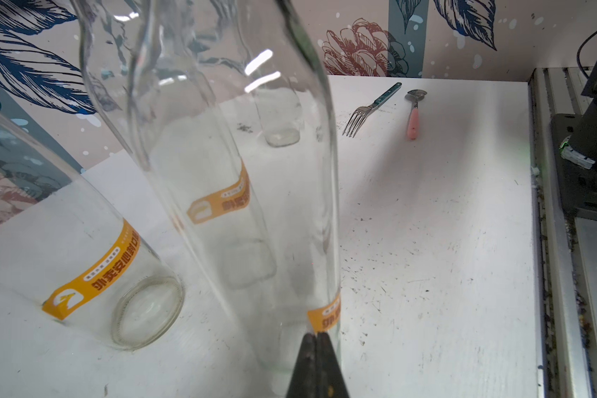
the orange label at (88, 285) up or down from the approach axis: Down.
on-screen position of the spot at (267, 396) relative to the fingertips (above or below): Below.
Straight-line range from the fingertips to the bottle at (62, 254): 163 mm.
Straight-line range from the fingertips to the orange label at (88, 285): 163 mm.
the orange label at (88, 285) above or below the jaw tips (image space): Above.
